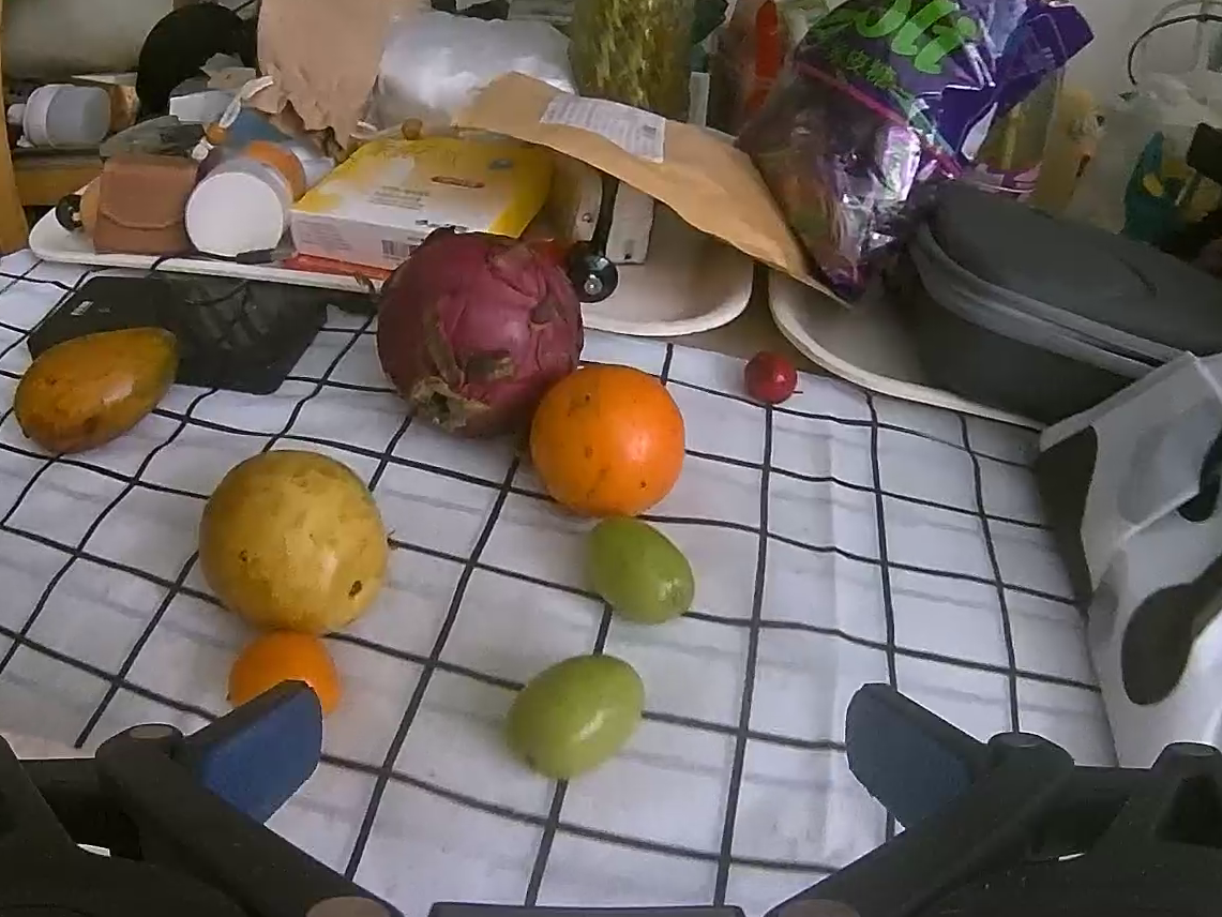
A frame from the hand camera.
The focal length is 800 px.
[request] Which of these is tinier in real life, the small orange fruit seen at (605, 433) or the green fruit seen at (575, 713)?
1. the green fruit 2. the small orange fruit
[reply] 1
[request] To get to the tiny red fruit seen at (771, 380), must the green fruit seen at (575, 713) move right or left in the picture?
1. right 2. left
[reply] 1
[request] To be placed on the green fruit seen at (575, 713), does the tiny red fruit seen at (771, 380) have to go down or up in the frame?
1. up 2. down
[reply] 2
